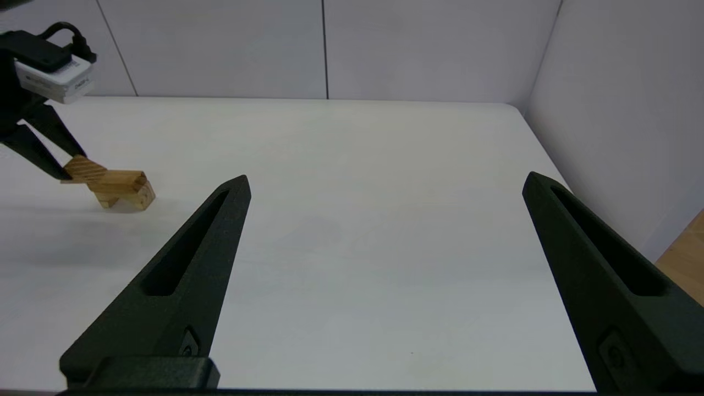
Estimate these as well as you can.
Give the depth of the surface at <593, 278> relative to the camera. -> 8.5 centimeters
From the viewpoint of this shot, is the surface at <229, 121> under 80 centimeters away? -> yes
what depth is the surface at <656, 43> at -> 35.5 centimeters
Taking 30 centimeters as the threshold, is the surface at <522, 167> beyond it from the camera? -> yes
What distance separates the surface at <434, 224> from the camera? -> 41.3 centimeters
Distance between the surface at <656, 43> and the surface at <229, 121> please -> 58.4 centimeters
